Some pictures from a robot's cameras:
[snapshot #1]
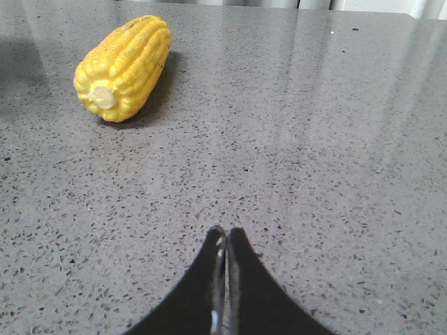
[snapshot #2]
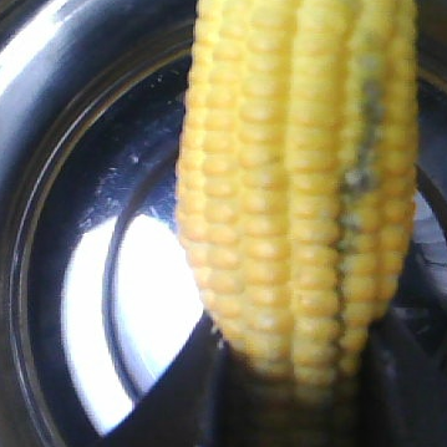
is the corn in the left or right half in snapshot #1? Left.
